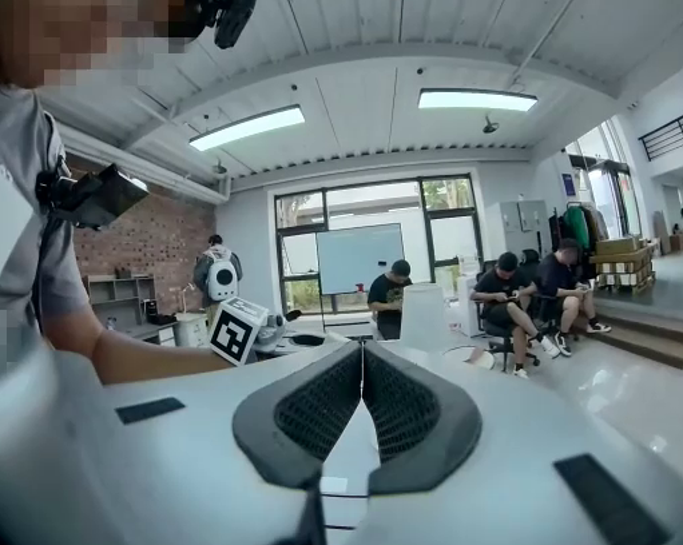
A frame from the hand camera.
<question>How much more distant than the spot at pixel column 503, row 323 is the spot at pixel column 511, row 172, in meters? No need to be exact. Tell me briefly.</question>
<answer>Estimated 0.9 m.</answer>
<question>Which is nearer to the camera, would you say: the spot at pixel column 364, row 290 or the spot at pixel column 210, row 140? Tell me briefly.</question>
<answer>The spot at pixel column 210, row 140 is closer.</answer>
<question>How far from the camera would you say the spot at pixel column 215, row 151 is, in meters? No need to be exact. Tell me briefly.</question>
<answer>Somewhere near 2.3 m.</answer>
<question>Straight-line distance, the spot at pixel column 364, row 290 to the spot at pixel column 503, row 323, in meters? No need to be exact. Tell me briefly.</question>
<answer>About 1.7 m.</answer>
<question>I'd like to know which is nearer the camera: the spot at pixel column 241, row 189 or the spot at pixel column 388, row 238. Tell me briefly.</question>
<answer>That would be the spot at pixel column 388, row 238.</answer>
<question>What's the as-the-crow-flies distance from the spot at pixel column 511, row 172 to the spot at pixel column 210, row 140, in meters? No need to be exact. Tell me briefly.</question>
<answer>About 4.4 m, straight-line.</answer>
